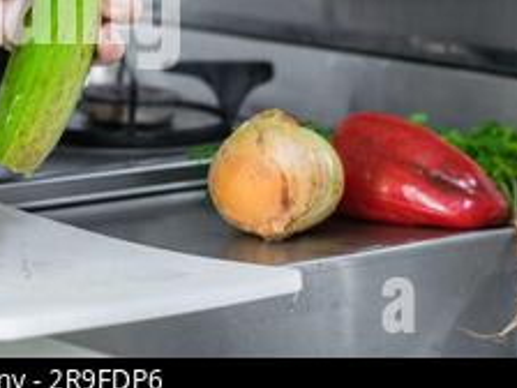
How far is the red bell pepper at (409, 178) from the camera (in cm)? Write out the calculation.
Endpoints: (344, 184), (507, 203)
Real size: about 11.6 cm
Apparent size = sqrt((507 - 344)^2 + (203 - 184)^2) = 164 px
Focal length: about 1810 px
Distance from the camera = focal length * real size / apparent size = 1810 * 11.6 / 164 = 128.0 cm
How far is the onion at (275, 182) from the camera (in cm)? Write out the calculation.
Endpoints: (207, 174), (344, 174)
Real size: about 9.2 cm
Apparent size = 344 - 207 = 137 px
Distance from the camera = focal length * real size / apparent size = 1810 * 9.2 / 137 = 121.5 cm
